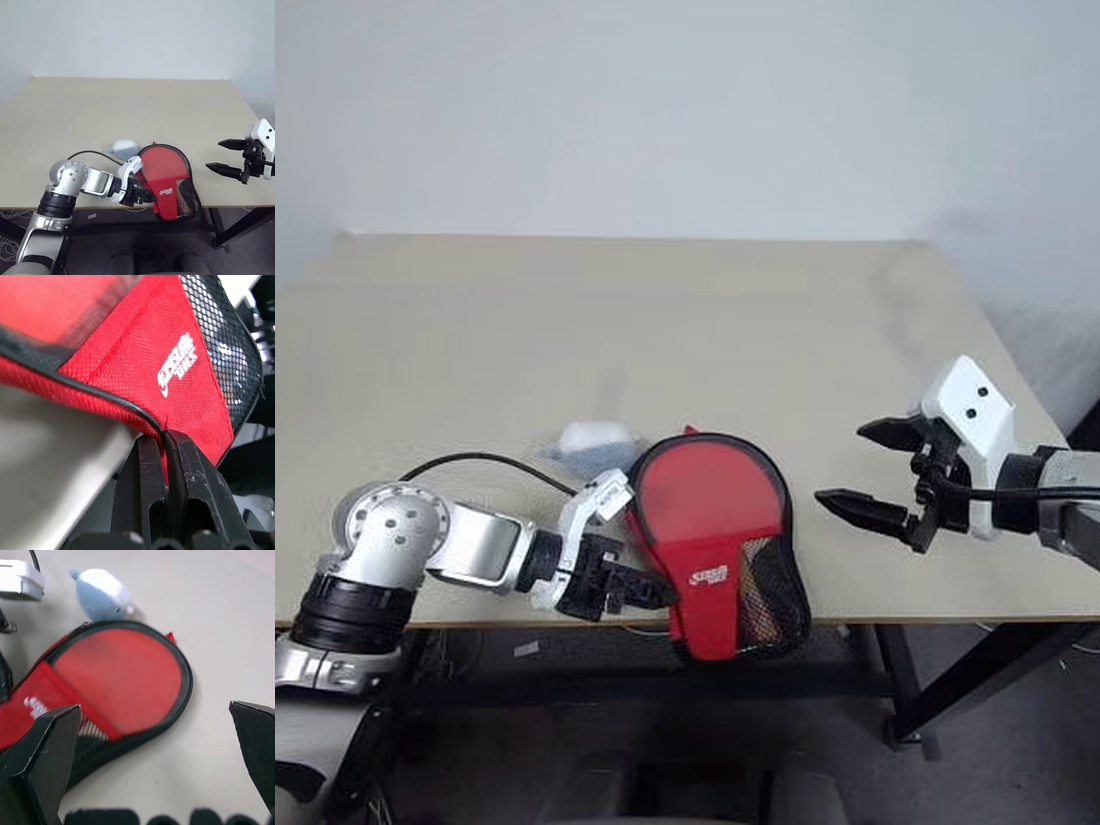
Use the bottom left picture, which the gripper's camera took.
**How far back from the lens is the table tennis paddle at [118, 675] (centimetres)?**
27.3

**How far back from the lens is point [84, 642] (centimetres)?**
28.8

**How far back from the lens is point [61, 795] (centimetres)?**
7.5

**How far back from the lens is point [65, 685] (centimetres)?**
24.2

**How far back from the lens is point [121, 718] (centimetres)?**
24.2

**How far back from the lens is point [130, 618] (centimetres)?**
35.3

